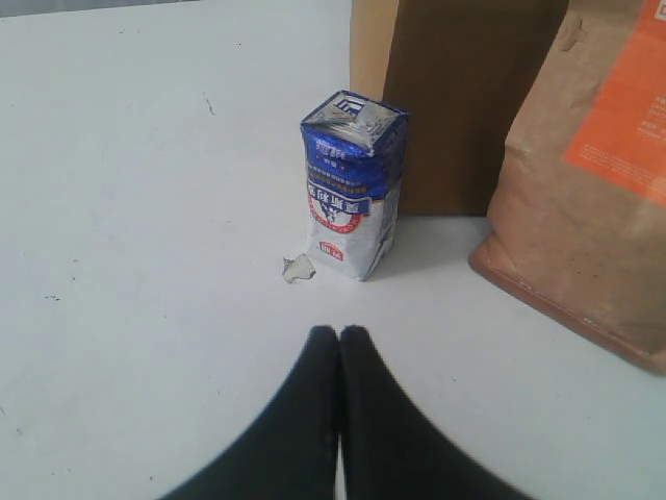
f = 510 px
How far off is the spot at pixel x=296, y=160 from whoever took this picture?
Around 41.0 cm
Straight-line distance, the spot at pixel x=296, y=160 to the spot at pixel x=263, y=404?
Around 20.9 cm
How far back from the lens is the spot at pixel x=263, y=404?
Around 25.4 cm
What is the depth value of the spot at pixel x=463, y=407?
Around 25.7 cm
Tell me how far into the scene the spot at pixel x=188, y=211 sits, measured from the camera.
Around 36.0 cm
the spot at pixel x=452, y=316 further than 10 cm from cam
Yes
